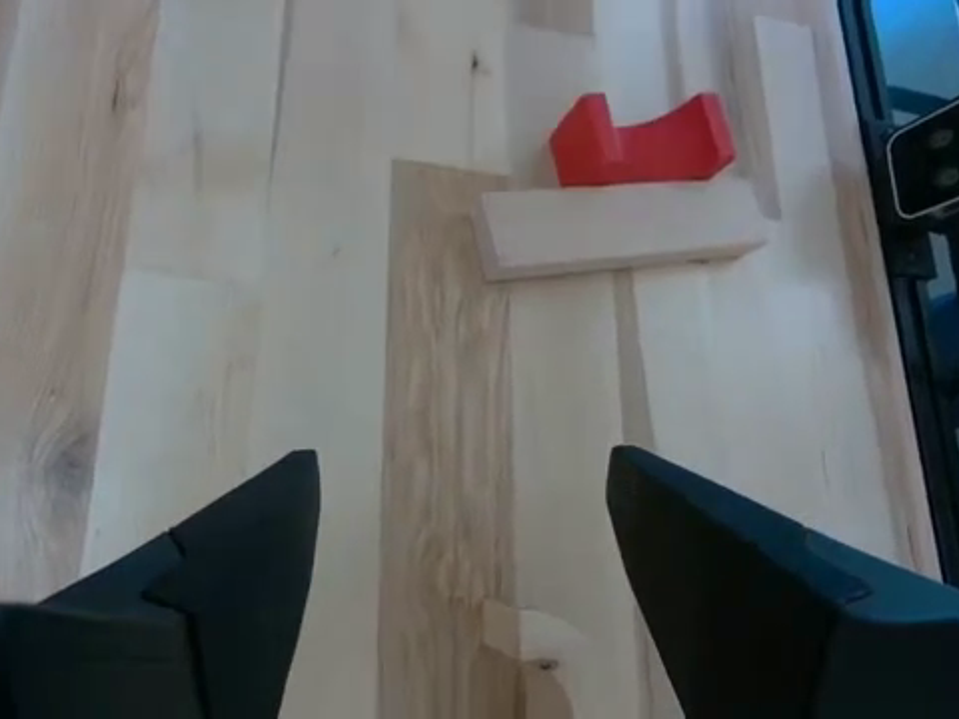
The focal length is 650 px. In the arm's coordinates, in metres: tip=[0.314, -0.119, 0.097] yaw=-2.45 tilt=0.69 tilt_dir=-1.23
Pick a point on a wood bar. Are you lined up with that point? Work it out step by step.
Wood bar: at (618, 226)
Where the gripper would land if it went straight down: (349, 518)
Error right in the image ≈ 0.100 m
Error up in the image ≈ 0.110 m
Image right, in the arm's axes = (cos(yaw), sin(yaw)) = (cos(-2.45), sin(-2.45)) = (-0.770, -0.638)
Image up, in the arm's axes = (-sin(yaw), cos(yaw)) = (0.638, -0.770)
Move = error right · image right + error up · image up = 0.100 · (-0.770, -0.638) + 0.110 · (0.638, -0.770) = (-0.007, -0.149) m
New position = tip + move = (0.314, -0.119) + (-0.007, -0.149) = (0.307, -0.268) m
Distance to move = √((-0.007)² + (-0.149)²) = 0.149 m
Lined up (within 0.02 m)? 0.149 ≥ 0.02, so no
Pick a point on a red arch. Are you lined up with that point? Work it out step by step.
Red arch: at (644, 138)
Where the gripper would land if it went straight down: (349, 518)
Error right in the image ≈ 0.109 m
Error up in the image ≈ 0.144 m
Image right, in the arm's axes = (cos(yaw), sin(yaw)) = (cos(-2.45), sin(-2.45)) = (-0.770, -0.638)
Image up, in the arm's axes = (-sin(yaw), cos(yaw)) = (0.638, -0.770)
Move = error right · image right + error up · image up = 0.109 · (-0.770, -0.638) + 0.144 · (0.638, -0.770) = (0.008, -0.180) m
New position = tip + move = (0.314, -0.119) + (0.008, -0.180) = (0.322, -0.299) m
Distance to move = √(0.008² + (-0.180)²) = 0.180 m
Lined up (within 0.02 m)? 0.180 ≥ 0.02, so no
